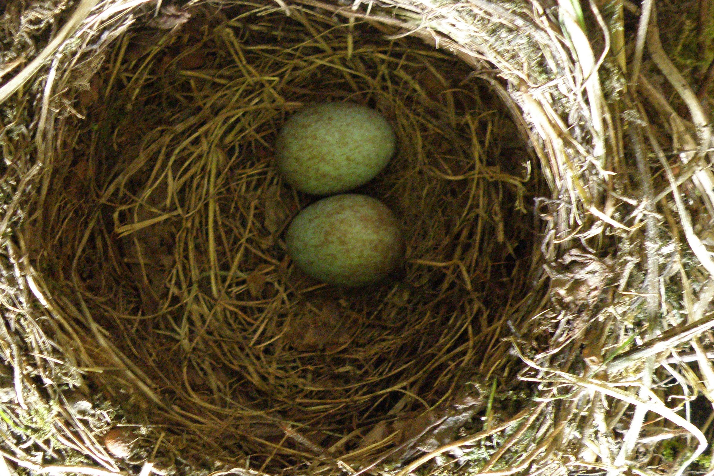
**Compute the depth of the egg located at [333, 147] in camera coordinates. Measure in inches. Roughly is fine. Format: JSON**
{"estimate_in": 8}

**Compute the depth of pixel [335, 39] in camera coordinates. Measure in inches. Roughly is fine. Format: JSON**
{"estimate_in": 8}

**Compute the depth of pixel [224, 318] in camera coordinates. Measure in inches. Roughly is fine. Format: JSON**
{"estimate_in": 8}

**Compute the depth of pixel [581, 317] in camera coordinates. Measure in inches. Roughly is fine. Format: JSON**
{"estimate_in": 6}

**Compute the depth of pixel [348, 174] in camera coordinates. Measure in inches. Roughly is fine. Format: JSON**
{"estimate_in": 8}

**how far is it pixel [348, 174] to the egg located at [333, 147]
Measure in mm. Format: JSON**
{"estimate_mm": 9}

